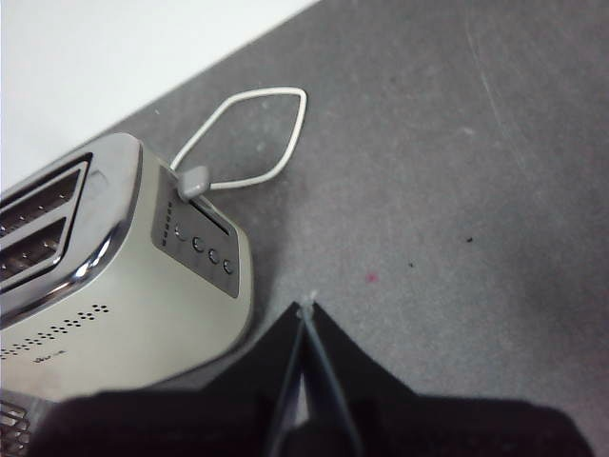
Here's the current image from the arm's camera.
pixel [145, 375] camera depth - 0.394 m
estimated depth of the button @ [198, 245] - 0.354 m
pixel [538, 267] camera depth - 0.323 m
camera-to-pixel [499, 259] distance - 0.340 m
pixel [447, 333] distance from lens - 0.328 m
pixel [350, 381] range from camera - 0.085 m
